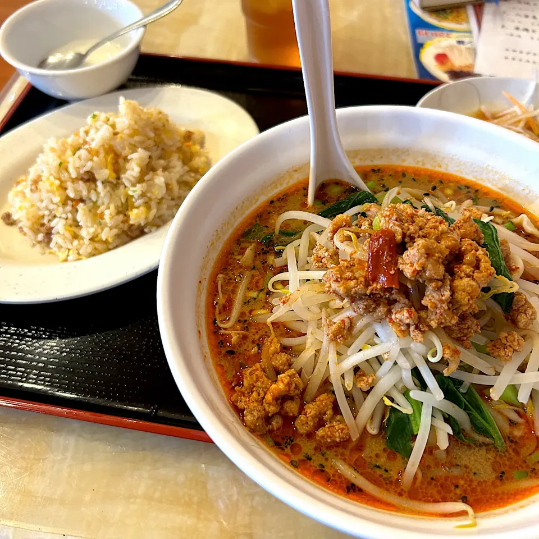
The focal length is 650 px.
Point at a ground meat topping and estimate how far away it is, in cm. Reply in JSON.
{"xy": [420, 271], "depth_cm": 28.3}
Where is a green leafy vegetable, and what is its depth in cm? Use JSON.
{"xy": [496, 261], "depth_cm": 32.2}
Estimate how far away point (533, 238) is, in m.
0.37
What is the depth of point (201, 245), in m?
0.35
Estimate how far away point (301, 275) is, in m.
0.34
